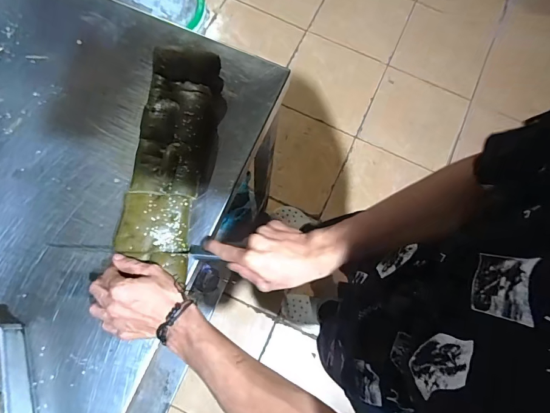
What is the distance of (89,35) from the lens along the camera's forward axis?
2.049ft

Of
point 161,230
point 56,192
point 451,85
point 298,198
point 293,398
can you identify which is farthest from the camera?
point 451,85

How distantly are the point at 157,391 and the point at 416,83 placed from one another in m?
1.64

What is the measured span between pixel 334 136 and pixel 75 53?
3.694ft

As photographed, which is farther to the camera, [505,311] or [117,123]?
[117,123]

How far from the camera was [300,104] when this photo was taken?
5.178ft

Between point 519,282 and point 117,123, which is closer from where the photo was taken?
point 519,282

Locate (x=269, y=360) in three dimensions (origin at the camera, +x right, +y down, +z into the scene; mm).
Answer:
(-21, 564, 1333)

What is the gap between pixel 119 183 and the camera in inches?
21.63

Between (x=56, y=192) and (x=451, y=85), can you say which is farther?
(x=451, y=85)

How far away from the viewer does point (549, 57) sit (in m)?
1.85

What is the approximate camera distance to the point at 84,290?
512 mm

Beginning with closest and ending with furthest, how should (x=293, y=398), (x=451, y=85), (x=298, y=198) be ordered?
(x=293, y=398), (x=298, y=198), (x=451, y=85)

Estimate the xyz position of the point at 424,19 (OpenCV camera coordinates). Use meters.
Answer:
(0.743, -0.930, 1.806)

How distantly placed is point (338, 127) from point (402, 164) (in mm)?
317

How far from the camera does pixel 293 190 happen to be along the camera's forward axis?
4.846 feet

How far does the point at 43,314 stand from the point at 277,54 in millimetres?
1610

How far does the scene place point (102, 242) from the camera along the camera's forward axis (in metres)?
0.53

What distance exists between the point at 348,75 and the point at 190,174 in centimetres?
135.5

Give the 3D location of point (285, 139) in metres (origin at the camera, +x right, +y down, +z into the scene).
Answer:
(0.042, -0.282, 1.530)

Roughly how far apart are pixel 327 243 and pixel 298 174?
1.07 metres

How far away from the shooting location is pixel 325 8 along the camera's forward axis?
1.80 meters

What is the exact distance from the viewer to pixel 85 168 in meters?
0.55
